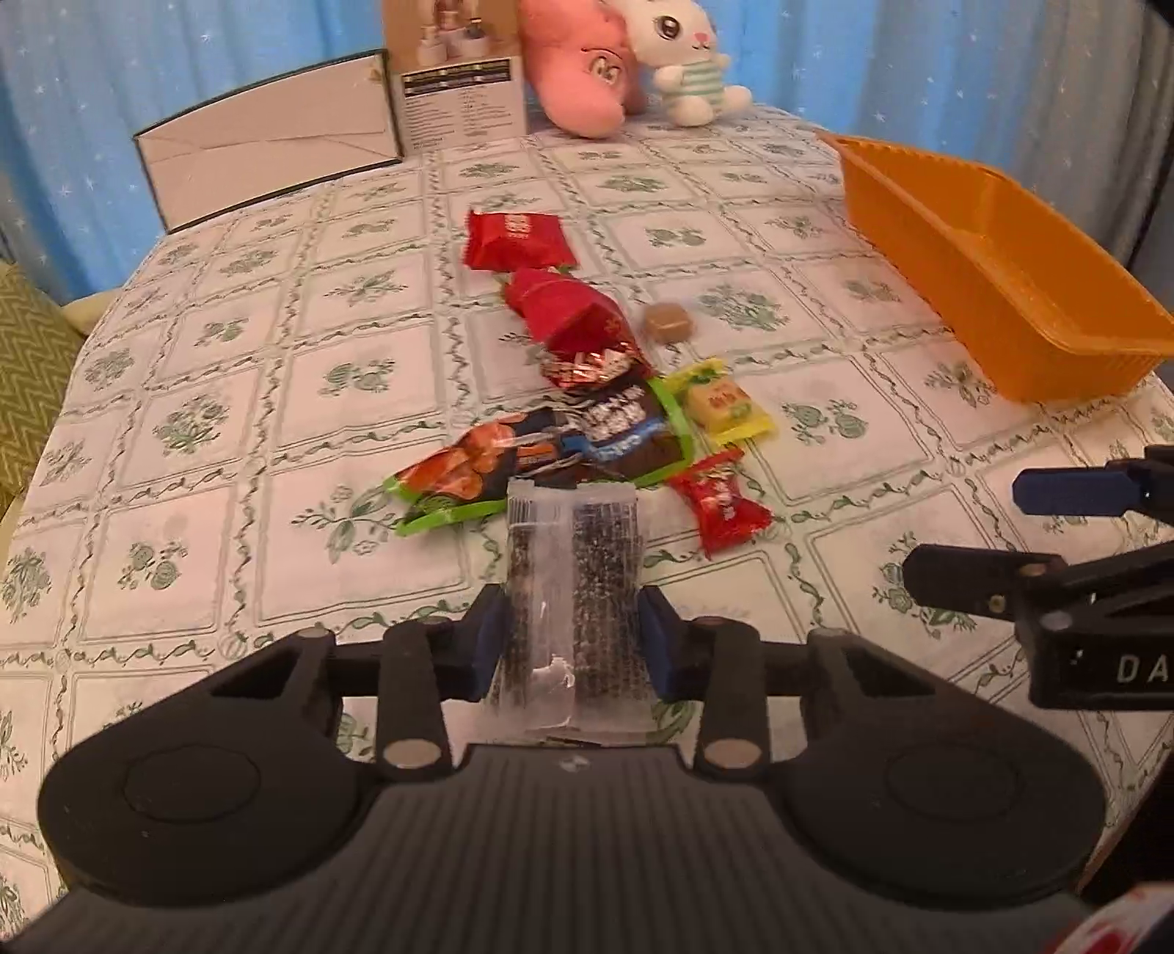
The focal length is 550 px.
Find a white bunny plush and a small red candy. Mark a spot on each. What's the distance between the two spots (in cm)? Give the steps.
White bunny plush: at (670, 34), depth ≈ 42.8 cm
Small red candy: at (727, 518), depth ≈ 18.1 cm
Gap across the image ≈ 46.2 cm
Depth gap = 42.8 - 18.1 = 24.7 cm
Total distance = √(gap across the image² + depth gap²) = √(46.2² + 24.7²) = 52.4 cm
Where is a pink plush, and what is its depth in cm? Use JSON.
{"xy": [580, 64], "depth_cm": 45.6}
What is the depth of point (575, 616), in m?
0.15
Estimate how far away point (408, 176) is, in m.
0.43
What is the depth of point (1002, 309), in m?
0.20
